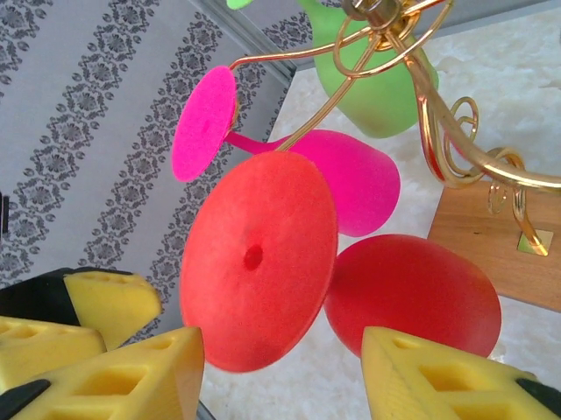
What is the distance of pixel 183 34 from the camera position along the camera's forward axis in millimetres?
689

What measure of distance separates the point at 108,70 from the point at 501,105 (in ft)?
2.059

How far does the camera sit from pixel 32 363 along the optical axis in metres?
0.134

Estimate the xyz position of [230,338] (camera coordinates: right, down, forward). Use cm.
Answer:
(-1.6, 4.0, 11.1)

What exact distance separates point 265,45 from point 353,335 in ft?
2.505

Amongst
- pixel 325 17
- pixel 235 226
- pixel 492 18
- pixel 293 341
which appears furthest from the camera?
pixel 492 18

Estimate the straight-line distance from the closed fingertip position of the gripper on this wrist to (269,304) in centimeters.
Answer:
1.5

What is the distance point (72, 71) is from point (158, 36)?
174mm

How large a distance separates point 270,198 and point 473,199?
35.4 cm

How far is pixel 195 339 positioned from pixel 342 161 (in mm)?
200

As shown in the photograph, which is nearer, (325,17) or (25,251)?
(325,17)

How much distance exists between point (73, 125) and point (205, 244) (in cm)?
58.9

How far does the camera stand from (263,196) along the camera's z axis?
0.398 feet

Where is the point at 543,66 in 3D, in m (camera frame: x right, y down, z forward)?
(0.316, -0.177, 0.412)

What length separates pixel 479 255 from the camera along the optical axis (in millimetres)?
367

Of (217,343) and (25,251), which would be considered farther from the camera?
(25,251)

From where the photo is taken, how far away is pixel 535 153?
383mm

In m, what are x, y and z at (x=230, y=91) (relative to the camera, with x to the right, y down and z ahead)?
(-0.028, -0.069, 0.195)

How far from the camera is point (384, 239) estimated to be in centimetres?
18.3

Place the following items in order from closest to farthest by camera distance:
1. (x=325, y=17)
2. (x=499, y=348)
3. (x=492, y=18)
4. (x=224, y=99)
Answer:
1. (x=224, y=99)
2. (x=325, y=17)
3. (x=499, y=348)
4. (x=492, y=18)

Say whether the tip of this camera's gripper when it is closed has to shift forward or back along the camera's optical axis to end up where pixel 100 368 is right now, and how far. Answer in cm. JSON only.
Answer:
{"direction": "back", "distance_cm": 2.4}

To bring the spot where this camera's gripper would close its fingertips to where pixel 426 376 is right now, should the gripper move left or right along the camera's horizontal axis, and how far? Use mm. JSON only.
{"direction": "right", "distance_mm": 29}

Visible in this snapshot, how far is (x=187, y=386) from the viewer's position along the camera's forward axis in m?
0.079

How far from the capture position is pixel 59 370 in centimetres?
6.8

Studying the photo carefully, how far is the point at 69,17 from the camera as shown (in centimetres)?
56.5

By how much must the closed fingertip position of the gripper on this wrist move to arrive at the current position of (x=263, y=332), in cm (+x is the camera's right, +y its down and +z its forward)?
(-0.6, 0.0, 0.9)

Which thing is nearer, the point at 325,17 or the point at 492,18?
the point at 325,17
